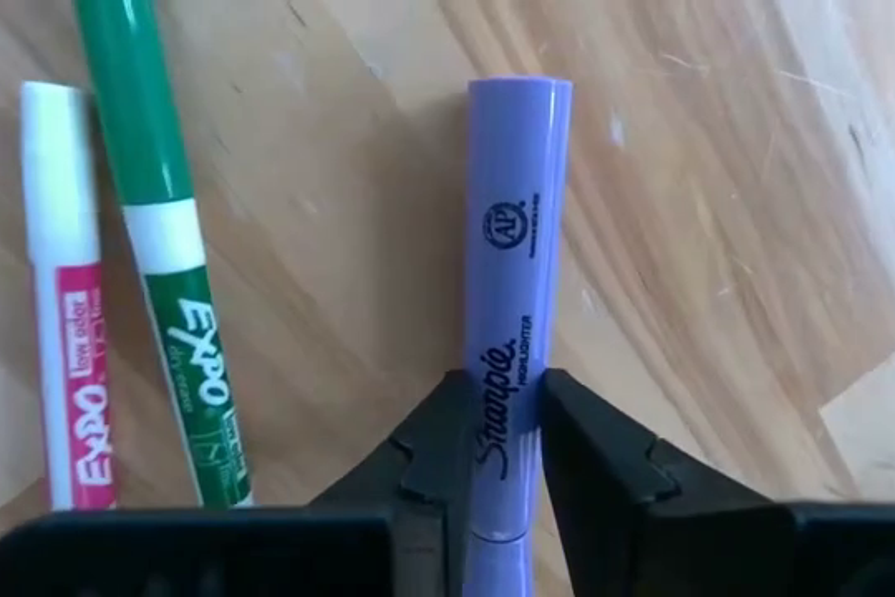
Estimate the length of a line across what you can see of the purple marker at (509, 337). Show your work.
Physical span ≈ 1.5 cm
Opposite edges: (465, 336), (551, 338)
Apparent span = √((551 − 465)² + (338 − 336)²) = 86 px
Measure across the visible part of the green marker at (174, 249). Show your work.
Physical span ≈ 1.0 cm
Opposite edges: (137, 258), (203, 243)
Apparent span = √((203 − 137)² + (258 − 243)²) = 68 px
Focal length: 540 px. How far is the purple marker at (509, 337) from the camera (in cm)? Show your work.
Distance from the camera = focal length × physical span ÷ apparent span = 540 × 1.5 ÷ 86 = 9.4 cm
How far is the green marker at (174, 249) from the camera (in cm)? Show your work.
Distance from the camera = focal length × physical span ÷ apparent span = 540 × 1.0 ÷ 68 = 7.9 cm
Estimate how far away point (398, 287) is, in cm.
10.3
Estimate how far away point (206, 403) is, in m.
0.092
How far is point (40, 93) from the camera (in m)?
0.076
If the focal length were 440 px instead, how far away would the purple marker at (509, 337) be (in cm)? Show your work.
Distance from the camera = focal length × physical span ÷ apparent span = 440 × 1.5 ÷ 86 = 7.7 cm
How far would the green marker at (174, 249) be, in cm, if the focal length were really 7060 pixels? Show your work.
Distance from the camera = focal length × physical span ÷ apparent span = 7060 × 1.0 ÷ 68 = 103.8 cm
